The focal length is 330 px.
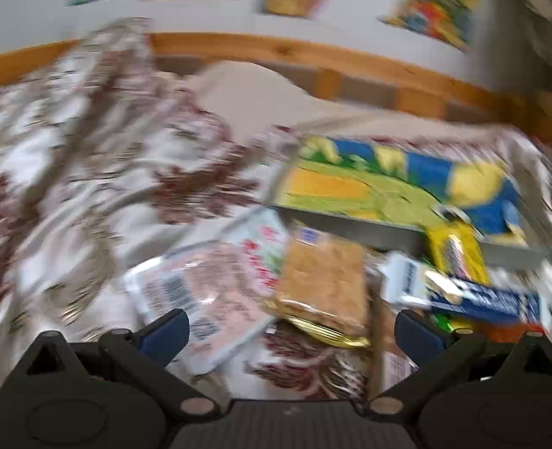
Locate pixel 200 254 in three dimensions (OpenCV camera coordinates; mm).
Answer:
(-59, 23, 244)

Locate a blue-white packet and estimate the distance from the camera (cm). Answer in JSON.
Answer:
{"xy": [464, 293], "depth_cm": 23.5}

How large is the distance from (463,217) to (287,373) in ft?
1.104

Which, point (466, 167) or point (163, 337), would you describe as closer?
point (163, 337)

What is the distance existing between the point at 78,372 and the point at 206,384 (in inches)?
5.67

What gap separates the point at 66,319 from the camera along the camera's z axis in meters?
0.194

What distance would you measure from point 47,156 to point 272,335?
30.2 centimetres

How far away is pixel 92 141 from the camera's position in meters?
0.420

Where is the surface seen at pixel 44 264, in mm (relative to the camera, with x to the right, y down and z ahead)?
(-204, 33, 229)

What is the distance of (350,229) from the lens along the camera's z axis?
330 millimetres

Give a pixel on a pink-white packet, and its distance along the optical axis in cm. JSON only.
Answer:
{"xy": [203, 293], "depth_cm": 23.4}

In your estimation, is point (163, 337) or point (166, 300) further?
point (166, 300)

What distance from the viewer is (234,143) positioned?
0.552 m

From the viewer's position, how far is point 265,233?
0.292 metres

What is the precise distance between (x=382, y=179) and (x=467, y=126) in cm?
39.5

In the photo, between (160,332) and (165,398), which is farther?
(160,332)

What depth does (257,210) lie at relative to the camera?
0.299 meters

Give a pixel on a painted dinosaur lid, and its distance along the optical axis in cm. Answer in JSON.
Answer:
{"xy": [399, 189], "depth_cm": 45.7}

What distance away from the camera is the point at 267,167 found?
0.481 meters

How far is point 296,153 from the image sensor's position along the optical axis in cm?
50.0
